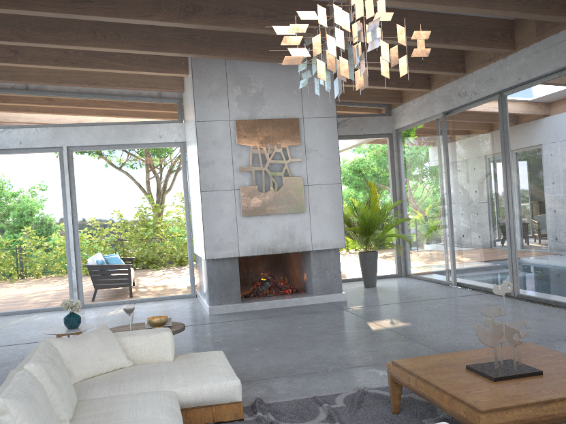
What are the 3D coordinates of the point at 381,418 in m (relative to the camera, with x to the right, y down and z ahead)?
(0.62, 1.29, 3.76)

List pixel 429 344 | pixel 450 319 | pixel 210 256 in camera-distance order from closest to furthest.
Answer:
pixel 429 344 < pixel 450 319 < pixel 210 256

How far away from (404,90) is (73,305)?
665 cm

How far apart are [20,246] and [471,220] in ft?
23.4

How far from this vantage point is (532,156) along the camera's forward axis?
750 cm

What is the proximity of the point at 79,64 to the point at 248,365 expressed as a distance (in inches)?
207

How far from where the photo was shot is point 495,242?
8419mm

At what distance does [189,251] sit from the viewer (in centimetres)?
1039

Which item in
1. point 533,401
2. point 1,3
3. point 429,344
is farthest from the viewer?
point 1,3

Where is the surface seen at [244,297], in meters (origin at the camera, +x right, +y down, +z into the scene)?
(-0.57, 1.29, 9.05)

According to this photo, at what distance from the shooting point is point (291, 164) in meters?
8.64

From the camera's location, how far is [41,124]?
9.90 meters

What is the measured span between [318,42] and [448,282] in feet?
24.1

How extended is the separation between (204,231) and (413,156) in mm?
4245

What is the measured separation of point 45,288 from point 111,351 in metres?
6.29

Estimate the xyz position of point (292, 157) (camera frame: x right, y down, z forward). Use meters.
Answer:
(0.14, -0.78, 8.64)

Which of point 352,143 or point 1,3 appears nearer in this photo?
point 1,3

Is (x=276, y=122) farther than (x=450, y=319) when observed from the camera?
Yes

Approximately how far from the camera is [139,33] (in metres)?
7.61

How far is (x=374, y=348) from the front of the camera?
18.7ft

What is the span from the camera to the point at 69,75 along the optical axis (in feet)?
31.2

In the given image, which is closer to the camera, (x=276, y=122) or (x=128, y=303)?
(x=276, y=122)

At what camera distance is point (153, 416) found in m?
3.15
